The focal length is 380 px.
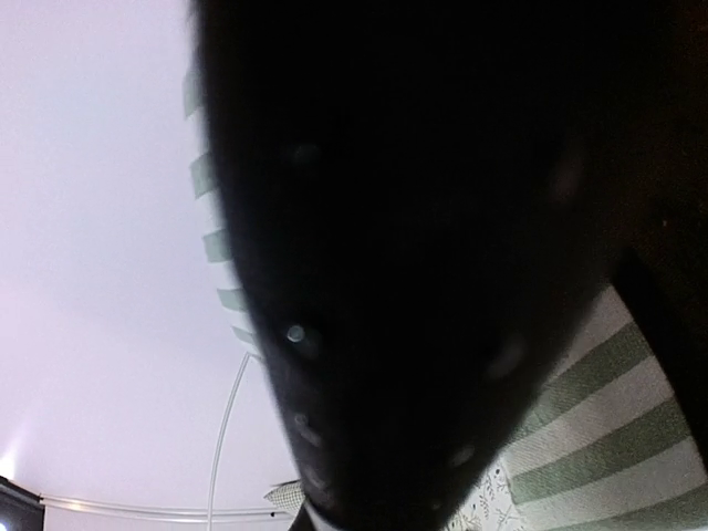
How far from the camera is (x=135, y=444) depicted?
41.9 cm

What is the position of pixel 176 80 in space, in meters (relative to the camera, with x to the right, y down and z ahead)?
(-0.077, -0.078, 0.136)

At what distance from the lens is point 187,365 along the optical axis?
0.936 ft

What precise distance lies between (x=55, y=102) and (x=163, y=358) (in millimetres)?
215

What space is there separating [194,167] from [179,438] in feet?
1.272

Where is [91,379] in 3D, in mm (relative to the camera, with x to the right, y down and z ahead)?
(-256, 112, 291)

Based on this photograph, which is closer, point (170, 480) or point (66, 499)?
point (170, 480)

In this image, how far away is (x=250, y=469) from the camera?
525 mm

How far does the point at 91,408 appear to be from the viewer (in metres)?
0.337

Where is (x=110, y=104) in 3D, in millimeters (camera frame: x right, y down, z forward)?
(-111, -72, 135)

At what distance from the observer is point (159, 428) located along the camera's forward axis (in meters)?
0.383

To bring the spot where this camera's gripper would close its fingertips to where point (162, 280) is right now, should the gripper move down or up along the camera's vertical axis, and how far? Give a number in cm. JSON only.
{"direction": "up", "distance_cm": 4.2}

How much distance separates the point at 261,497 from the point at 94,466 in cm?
35.5

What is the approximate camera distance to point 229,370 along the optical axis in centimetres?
29.6

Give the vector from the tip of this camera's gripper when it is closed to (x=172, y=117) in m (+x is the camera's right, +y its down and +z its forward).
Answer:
(-0.084, -0.118, 0.054)

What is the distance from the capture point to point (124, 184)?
0.165 m

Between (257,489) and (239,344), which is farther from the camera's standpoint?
(257,489)

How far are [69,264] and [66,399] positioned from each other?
244 millimetres

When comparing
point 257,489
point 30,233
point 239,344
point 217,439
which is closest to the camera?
point 30,233

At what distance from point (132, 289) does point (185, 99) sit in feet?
0.446

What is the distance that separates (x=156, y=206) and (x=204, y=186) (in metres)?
0.030

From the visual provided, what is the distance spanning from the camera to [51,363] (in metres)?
0.266

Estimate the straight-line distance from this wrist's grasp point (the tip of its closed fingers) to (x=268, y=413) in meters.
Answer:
0.308

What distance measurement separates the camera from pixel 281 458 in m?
0.489

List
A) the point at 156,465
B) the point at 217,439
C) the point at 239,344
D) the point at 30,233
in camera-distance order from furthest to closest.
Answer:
the point at 156,465 → the point at 217,439 → the point at 239,344 → the point at 30,233

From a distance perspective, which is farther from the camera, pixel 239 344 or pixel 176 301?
pixel 239 344
